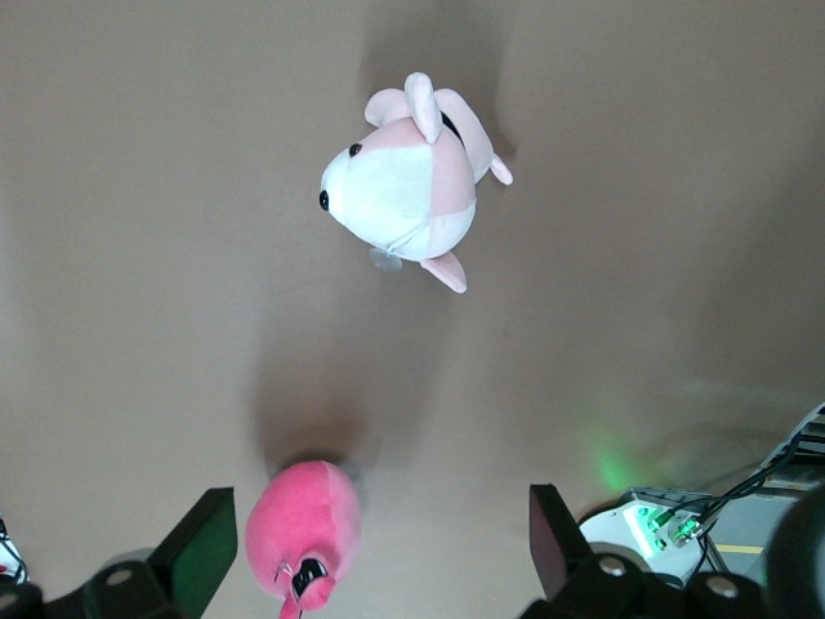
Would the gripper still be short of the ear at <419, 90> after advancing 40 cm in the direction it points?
No.
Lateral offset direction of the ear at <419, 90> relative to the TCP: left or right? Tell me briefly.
The ear at <419, 90>? right.
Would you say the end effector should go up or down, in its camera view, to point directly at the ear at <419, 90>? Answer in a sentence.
It has to go up to point at the ear at <419, 90>.
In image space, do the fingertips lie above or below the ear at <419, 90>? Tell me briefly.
The fingertips appear below the ear at <419, 90> in the photo.
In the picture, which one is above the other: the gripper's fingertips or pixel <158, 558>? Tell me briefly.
In the picture, the gripper's fingertips are above pixel <158, 558>.
